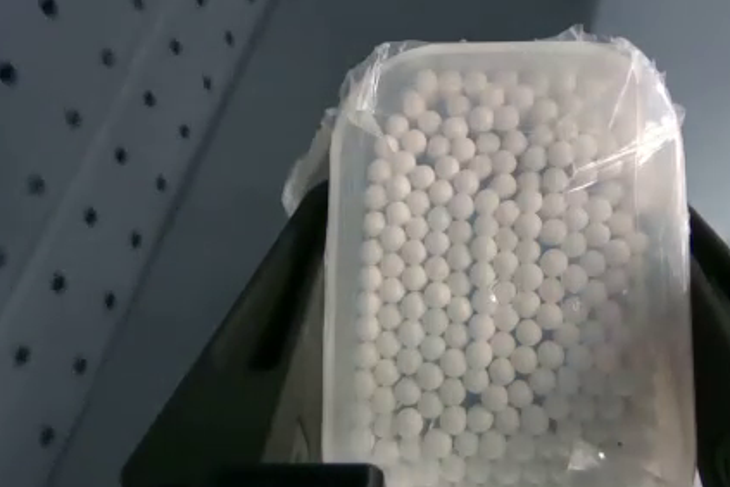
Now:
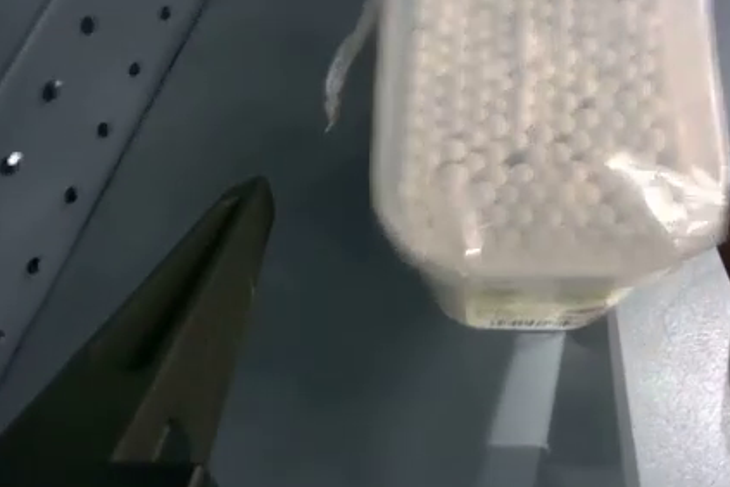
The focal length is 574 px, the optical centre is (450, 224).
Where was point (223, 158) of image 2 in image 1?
[241, 258]
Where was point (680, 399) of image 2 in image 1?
hidden
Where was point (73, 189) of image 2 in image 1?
[112, 296]
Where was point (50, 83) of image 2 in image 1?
[92, 211]
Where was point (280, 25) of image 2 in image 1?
[285, 134]
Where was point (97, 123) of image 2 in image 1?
[131, 237]
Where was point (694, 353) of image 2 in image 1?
hidden
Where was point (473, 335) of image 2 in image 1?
hidden
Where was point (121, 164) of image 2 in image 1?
[152, 270]
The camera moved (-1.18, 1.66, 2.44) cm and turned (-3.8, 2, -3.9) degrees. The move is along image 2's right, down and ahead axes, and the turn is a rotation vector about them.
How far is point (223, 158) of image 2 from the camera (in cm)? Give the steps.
Match in image 1: (241, 258)
Lens distortion: small
Corrected for the turn = (241, 258) rotated by (3.8, -2, 3.9) degrees = (218, 205)
Disparity in y = 205 - 158 = 47 px
Pixels from centre = 205 - 224 = -19 px
Depth = (focal length × move down - pixels from centre × move ahead) / disparity = (574 × 1.66 - (-19) × 2.44) / 47 = (952.84 - (-46.36)) / 47 = 999.2 / 47 = 21.3 cm
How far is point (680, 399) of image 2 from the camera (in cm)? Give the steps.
Match in image 1: hidden, so can't triangulate
Depth by eye ≈ 16.3 cm
